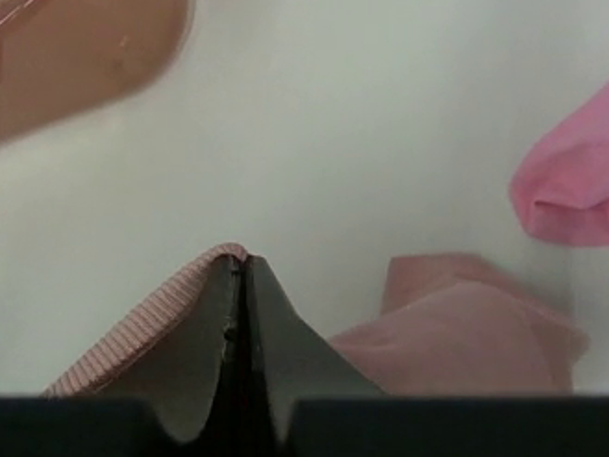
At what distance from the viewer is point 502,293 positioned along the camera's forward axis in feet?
1.269

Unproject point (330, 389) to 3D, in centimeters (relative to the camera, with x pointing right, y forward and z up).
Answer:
(0.3, 8.4, -1.8)

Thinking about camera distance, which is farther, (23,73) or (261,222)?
(261,222)

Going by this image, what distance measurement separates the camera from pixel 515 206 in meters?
0.413

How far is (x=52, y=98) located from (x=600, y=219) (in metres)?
0.354

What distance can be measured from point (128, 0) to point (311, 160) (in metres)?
0.154

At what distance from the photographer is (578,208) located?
393 millimetres

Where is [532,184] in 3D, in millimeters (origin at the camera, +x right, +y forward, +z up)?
(122, 400, 25)

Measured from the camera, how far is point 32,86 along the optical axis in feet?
1.484

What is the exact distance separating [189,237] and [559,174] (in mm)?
234

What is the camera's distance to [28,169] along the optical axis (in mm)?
548

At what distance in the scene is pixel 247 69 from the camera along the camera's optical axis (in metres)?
0.497

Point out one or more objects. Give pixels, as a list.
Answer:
- shirt [458,330]

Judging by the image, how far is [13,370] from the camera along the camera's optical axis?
1.678 ft

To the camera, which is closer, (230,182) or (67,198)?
(230,182)

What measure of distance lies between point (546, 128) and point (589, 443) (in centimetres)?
40.9

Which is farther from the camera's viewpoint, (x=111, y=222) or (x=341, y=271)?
(x=111, y=222)

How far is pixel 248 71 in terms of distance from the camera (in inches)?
19.53
